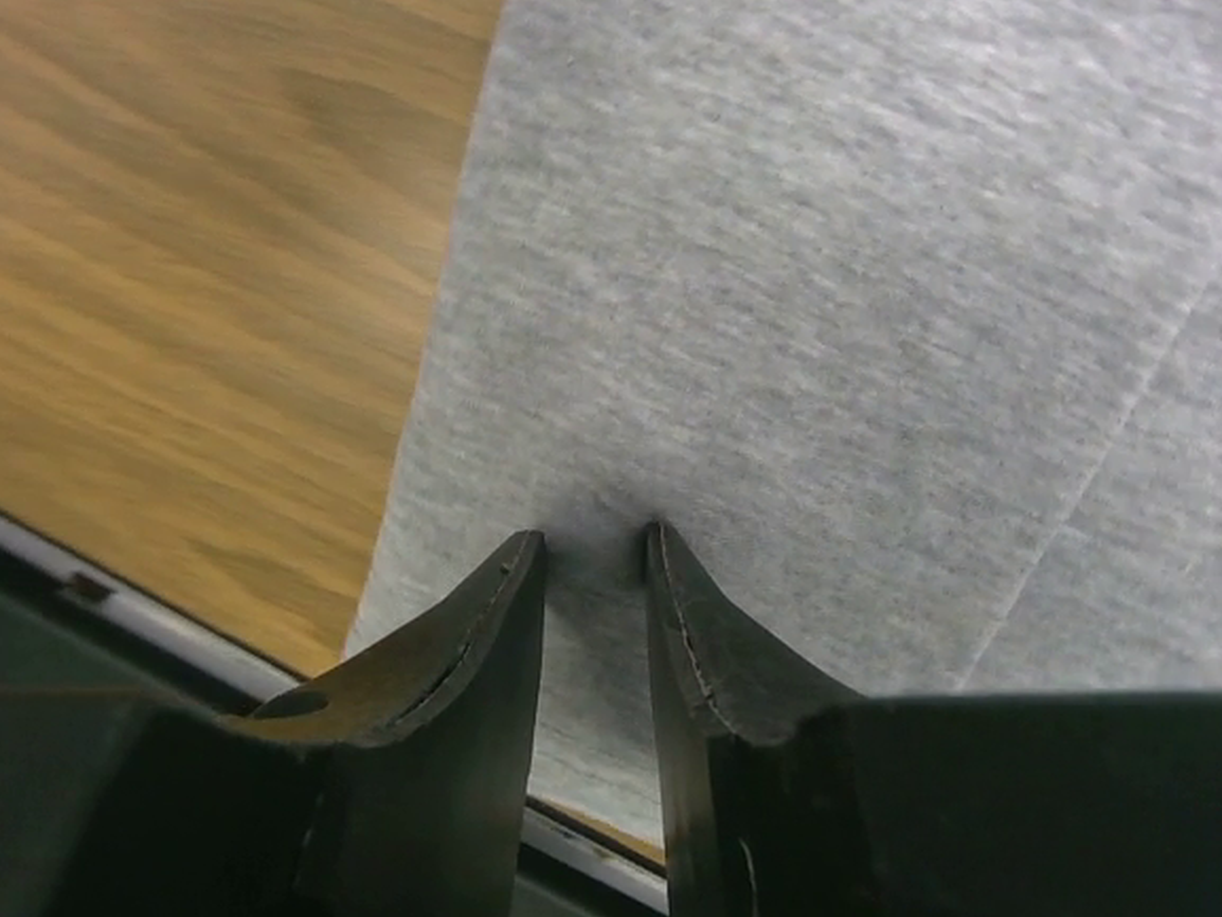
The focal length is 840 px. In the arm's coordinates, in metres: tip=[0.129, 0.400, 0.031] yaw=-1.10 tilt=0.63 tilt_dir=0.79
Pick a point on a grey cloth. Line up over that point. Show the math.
Grey cloth: pixel (869, 265)
Spot straight below the gripper: (594, 546)
Gap right in the image ≈ 0.044 m
Gap up in the image ≈ 0.049 m
Image right, in the arm's axes = (cos(yaw), sin(yaw)) = (cos(-1.10), sin(-1.10)) = (0.454, -0.891)
Image up, in the arm's axes = (-sin(yaw), cos(yaw)) = (0.891, 0.454)
Move = gap right × image right + gap up × image up = 0.044 × (0.454, -0.891) + 0.049 × (0.891, 0.454) = (0.064, -0.017) m
Goal = tip + move = (0.129, 0.400) + (0.064, -0.017) = (0.193, 0.383) m
Length of the move = √(0.064² + (-0.017)²) = 0.066 m
Lined up to begin with (within 0.02 m)? 0.066 ≥ 0.02, so no
